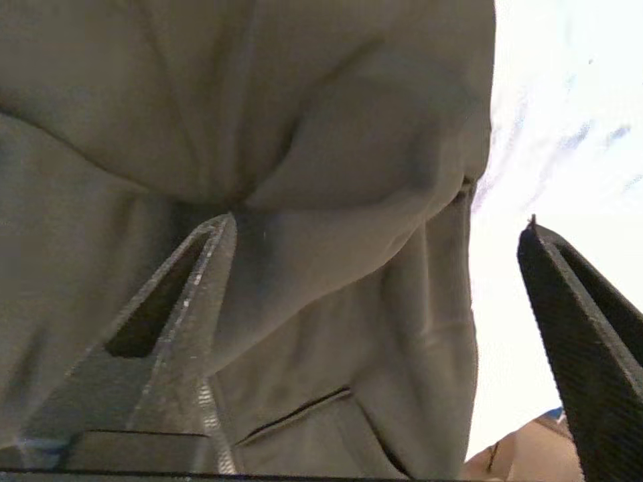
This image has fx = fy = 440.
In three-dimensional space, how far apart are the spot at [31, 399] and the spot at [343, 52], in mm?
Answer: 245
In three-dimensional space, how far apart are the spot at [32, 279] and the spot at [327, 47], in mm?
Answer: 197
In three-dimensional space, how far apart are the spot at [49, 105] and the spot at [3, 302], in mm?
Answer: 94
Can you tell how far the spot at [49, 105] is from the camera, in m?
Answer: 0.203
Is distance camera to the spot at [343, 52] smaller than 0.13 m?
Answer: No.
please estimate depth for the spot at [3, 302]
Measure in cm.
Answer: 20.8
